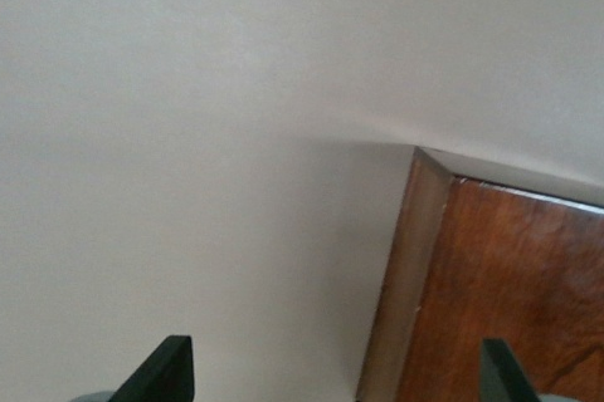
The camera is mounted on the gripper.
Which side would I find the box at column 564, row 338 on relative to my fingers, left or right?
Right.

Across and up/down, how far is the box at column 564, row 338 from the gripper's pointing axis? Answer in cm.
Right: 17.5 cm; down: 9.2 cm.

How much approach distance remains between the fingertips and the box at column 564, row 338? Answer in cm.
About 23.3 cm.

